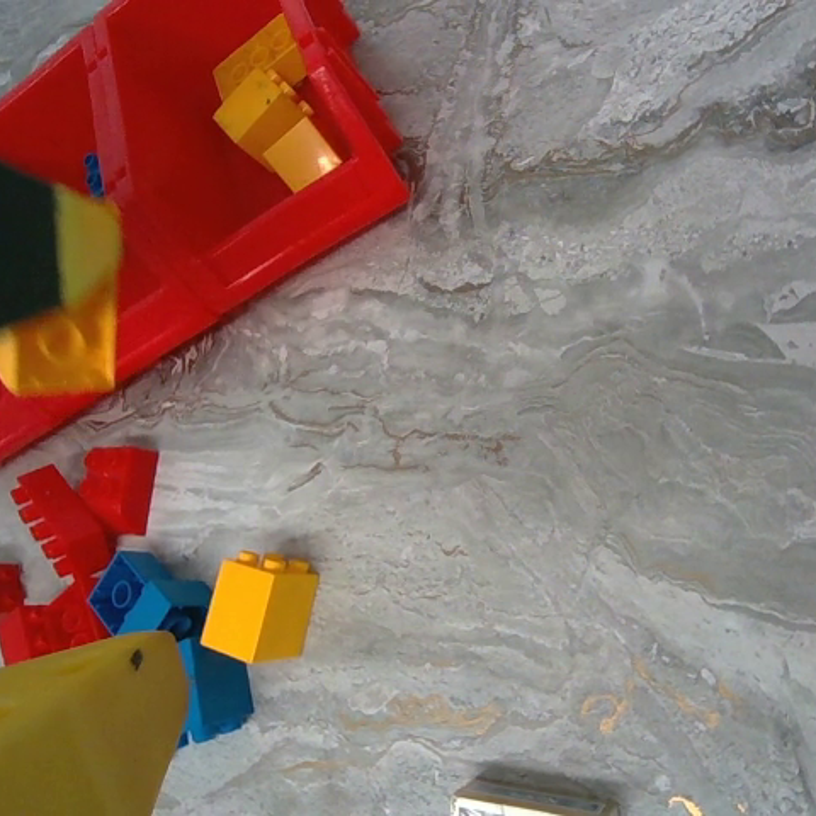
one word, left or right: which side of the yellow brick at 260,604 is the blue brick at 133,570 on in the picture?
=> left
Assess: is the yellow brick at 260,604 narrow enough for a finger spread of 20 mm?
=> nope
